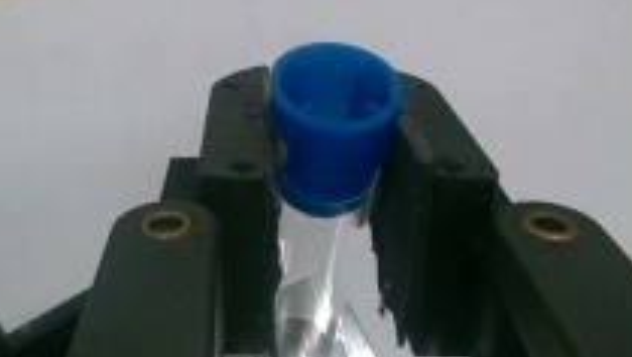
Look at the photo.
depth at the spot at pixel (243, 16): 302 millimetres
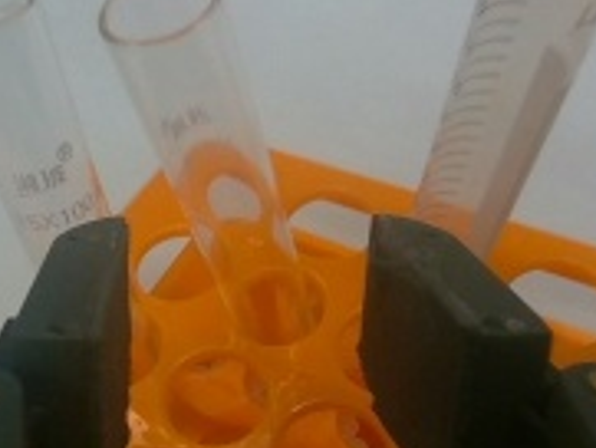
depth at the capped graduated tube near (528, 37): 103 millimetres
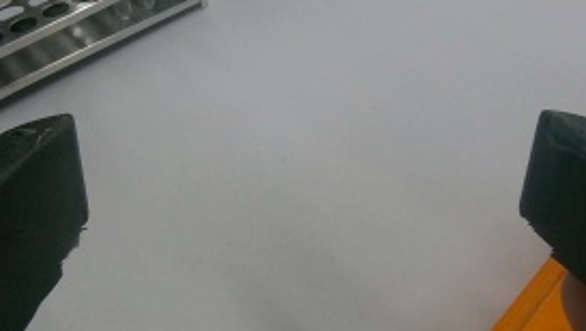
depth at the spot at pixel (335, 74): 301 millimetres
